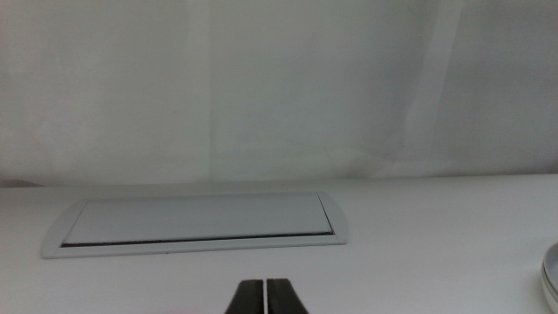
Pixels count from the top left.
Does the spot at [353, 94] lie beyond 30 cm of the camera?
Yes.

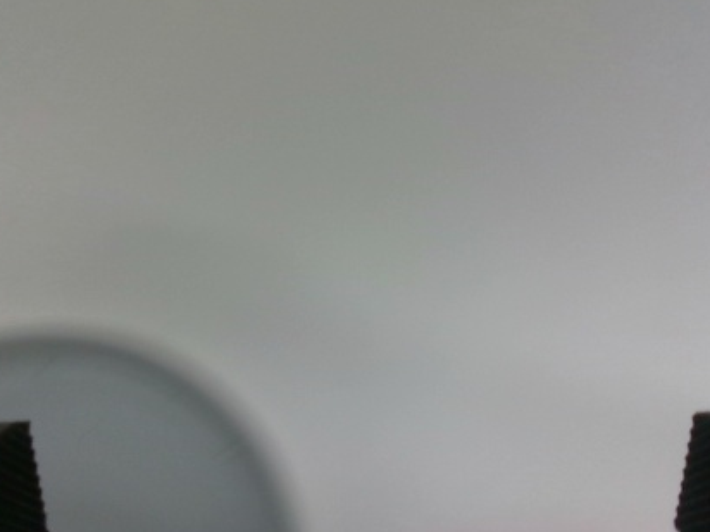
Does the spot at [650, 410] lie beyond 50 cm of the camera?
No.

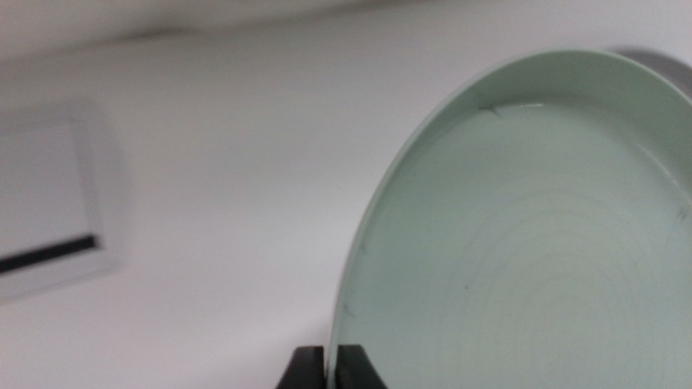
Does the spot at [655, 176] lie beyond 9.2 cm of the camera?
Yes.

